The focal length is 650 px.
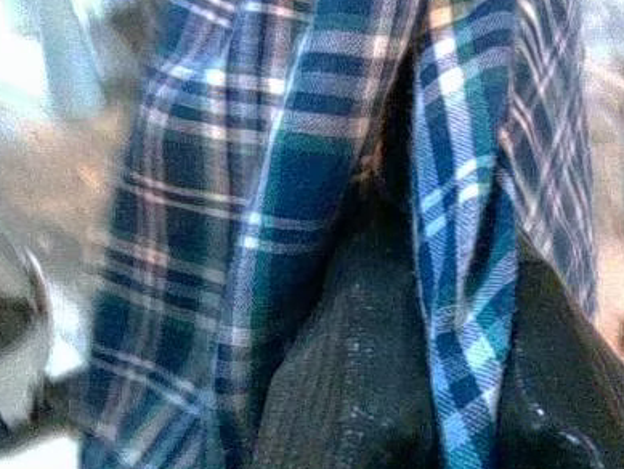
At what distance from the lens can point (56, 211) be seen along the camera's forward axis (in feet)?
3.356

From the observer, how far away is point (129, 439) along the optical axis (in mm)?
115

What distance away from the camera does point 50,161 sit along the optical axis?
107.1 centimetres

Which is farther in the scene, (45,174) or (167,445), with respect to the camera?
(45,174)

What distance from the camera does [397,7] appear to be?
0.239 feet

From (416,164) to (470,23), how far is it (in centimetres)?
1.8

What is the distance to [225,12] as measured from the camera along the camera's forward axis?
104 millimetres

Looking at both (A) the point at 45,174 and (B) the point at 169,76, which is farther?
(A) the point at 45,174

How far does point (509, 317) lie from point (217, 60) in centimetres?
6.1

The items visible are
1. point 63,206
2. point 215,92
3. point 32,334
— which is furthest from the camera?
point 63,206

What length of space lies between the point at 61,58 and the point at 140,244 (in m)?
1.054

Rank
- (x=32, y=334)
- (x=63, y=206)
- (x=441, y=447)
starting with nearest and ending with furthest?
(x=441, y=447), (x=32, y=334), (x=63, y=206)

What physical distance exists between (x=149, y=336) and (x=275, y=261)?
0.045 meters

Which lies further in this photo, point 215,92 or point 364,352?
point 215,92

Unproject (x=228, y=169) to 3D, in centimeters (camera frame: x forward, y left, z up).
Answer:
(9.9, 1.2, 1.0)

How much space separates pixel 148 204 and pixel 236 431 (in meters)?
0.041

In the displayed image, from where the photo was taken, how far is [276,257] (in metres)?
0.076

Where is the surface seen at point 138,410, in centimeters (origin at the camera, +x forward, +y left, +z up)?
(11.5, 2.9, -3.0)

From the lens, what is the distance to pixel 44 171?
1.060m

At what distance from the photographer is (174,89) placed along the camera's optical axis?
10.1 cm

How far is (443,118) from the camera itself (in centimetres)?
7.0

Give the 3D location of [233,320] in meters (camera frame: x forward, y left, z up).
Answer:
(0.079, 0.009, -0.010)

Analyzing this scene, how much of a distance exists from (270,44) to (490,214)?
44mm
